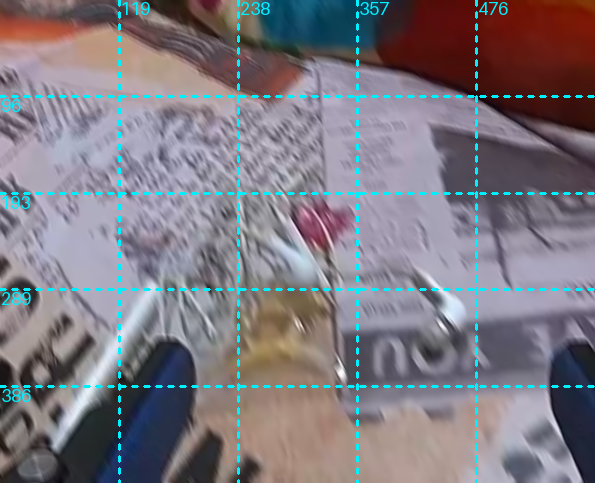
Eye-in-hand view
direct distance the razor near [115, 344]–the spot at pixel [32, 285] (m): 0.077
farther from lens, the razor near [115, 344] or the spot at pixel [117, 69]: spot at pixel [117, 69]
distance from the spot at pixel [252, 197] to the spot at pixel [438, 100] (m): 0.131
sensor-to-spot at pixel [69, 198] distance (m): 0.308
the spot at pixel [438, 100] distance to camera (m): 0.322
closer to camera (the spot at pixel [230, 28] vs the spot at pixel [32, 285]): spot at pixel [32, 285]
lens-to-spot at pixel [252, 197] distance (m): 0.272
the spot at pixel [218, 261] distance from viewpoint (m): 0.252
